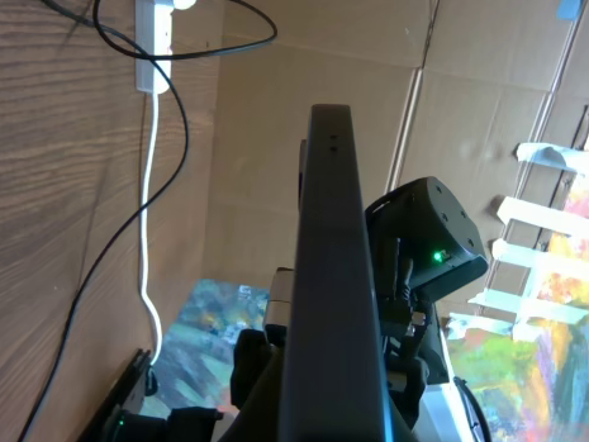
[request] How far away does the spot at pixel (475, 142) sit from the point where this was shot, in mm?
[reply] Estimated at 951 millimeters.
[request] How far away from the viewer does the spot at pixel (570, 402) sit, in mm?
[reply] Somewhere near 1174 millimeters.
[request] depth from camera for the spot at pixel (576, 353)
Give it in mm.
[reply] Somewhere near 1121 millimeters.
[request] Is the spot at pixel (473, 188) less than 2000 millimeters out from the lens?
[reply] yes
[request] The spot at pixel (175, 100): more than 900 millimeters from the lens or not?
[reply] no
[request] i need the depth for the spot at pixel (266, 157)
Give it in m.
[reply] Depth: 0.990 meters.
